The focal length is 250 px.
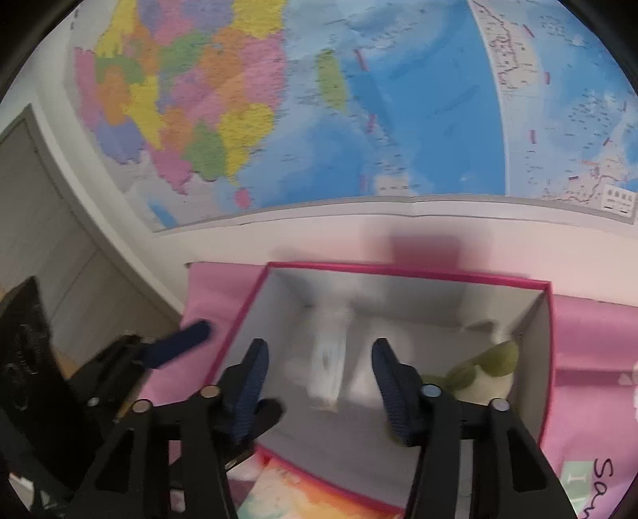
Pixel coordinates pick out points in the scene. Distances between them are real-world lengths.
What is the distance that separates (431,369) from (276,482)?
0.179 m

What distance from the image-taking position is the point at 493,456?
0.042m

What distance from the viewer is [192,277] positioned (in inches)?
20.08

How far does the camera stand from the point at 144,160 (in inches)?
12.08

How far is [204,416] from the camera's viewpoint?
6.0cm

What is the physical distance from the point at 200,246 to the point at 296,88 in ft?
1.329

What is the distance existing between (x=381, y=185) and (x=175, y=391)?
0.444 meters

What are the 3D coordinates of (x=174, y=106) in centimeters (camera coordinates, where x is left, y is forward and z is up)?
(16.7, 18.9, 19.8)

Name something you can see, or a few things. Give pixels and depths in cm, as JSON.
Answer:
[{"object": "green soft toy", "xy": [487, 371], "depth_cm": 14.5}]

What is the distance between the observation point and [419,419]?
63mm

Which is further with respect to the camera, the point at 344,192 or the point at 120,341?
the point at 344,192

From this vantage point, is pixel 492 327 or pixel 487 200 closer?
pixel 487 200

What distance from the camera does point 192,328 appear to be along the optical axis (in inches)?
6.17

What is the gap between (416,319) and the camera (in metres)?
0.240

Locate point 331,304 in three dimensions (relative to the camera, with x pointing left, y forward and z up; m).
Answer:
(-0.013, 0.295, -0.028)

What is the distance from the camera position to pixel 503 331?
18.7 cm
